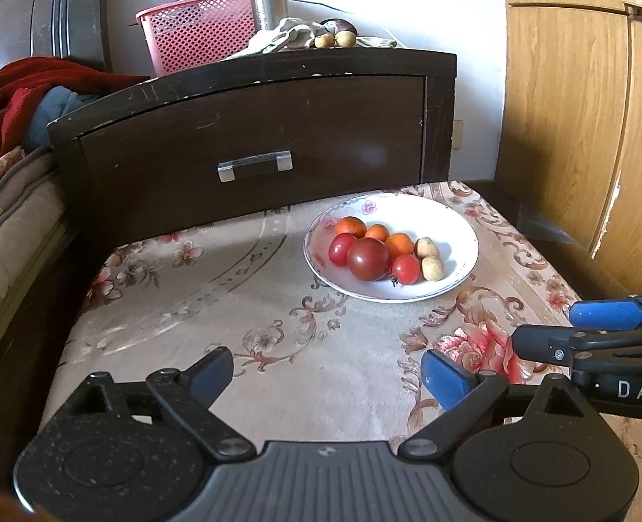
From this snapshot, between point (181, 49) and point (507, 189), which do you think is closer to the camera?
point (181, 49)

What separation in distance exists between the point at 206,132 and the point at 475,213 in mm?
368

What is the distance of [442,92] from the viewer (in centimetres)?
36.3

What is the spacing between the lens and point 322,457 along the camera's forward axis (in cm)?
5.6

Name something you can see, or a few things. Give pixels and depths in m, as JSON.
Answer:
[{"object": "white floral plate", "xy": [461, 221], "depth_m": 0.334}, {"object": "dark drawer cabinet", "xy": [255, 122], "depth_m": 0.353}, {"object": "large dark red tomato", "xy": [369, 258], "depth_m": 0.294}, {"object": "small red tomato", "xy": [341, 249], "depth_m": 0.321}]

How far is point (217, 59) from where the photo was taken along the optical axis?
0.469m

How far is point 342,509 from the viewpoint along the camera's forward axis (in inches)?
1.63

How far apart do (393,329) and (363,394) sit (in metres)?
0.070

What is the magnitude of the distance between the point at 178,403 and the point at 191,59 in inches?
23.19

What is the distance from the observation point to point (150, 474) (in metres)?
0.044

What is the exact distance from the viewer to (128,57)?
46.0cm

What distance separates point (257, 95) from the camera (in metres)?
0.333

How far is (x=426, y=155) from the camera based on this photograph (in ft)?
1.364

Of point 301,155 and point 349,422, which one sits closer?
point 349,422

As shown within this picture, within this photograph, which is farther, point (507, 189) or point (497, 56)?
point (507, 189)

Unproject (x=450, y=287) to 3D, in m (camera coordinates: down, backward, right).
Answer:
(0.022, -0.259, 0.111)

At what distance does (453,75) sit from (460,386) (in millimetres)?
404

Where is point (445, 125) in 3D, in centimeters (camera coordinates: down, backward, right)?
(-19.1, -39.2, 17.2)
